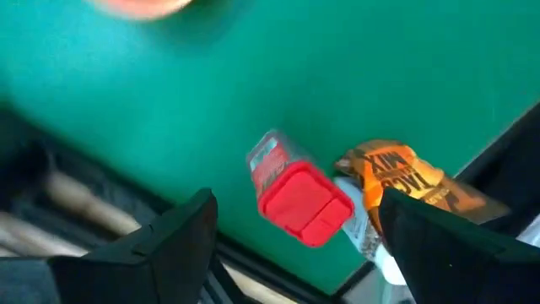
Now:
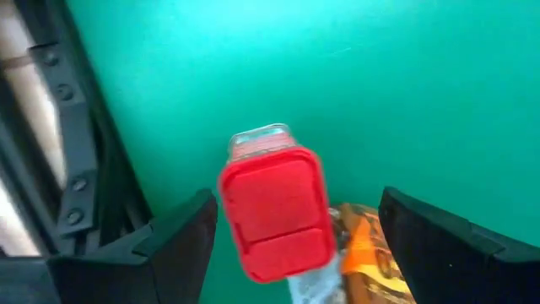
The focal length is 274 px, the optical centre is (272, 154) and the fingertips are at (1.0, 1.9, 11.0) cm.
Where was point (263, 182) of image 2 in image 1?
[285, 196]
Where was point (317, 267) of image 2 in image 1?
[348, 218]
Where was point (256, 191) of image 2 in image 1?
[284, 204]
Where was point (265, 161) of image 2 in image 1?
[279, 186]
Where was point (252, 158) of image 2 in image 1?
[270, 187]
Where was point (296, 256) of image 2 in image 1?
[331, 221]
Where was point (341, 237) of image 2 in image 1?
[357, 179]
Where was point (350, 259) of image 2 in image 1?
[367, 198]
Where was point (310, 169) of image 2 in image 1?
[308, 173]
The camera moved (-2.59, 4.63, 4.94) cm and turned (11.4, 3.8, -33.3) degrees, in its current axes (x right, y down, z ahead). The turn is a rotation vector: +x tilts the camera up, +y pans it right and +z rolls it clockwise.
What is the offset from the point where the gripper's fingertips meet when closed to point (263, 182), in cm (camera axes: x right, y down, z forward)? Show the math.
Same point in image 1: (285, 196)
Lens distortion: small
Without the rotation = (285, 196) rotated by (-11.4, -3.8, 33.3) degrees = (225, 246)
Shift in y = 246 - 182 = 64 px
Pixels from centre = 246 - 154 = 92 px
Depth = (focal length * move down - pixels from centre * move ahead) / shift = (274 * 4.63 - 92 * 4.94) / 64 = (1268.62 - 454.48) / 64 = 814.14 / 64 = 12.7 cm
Right of the camera = (x - centre x) * depth / focal length = (263 - 272) * 12.7 / 274 = -0.4 cm
Down from the camera = (y - centre y) * depth / focal length = (182 - 154) * 12.7 / 274 = 1.3 cm
From the fingertips = (right, down, depth) - fingertips = (-0.4, 1.3, 12.7) - (1.0, 1.9, 11.0) = (-1.4, -0.6, 1.7) cm
Between the fingers? no
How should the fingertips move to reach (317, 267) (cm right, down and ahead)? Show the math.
Same point in image 1: (348, 218)
Lens distortion: small
Without the rotation = (348, 218) rotated by (-11.4, -3.8, 33.3) degrees = (268, 304)
Shift in x = 268 - 317 = -49 px
Pixels from centre = 268 - 272 = -4 px
Depth = (focal length * move right - pixels from centre * move ahead) / shift = (274 * (-2.59) - (-4) * 4.94) / (-49) = (-709.66 - (-19.76)) / (-49) = -689.9 / (-49) = 14.1 cm
Right of the camera = (x - centre x) * depth / focal length = (317 - 272) * 14.1 / 274 = 2.3 cm
Down from the camera = (y - centre y) * depth / focal length = (267 - 154) * 14.1 / 274 = 5.8 cm
From the fingertips = (right, down, depth) - fingertips = (2.3, 5.8, 14.1) - (1.0, 1.9, 11.0) = (1.3, 3.9, 3.1) cm
Between the fingers? no
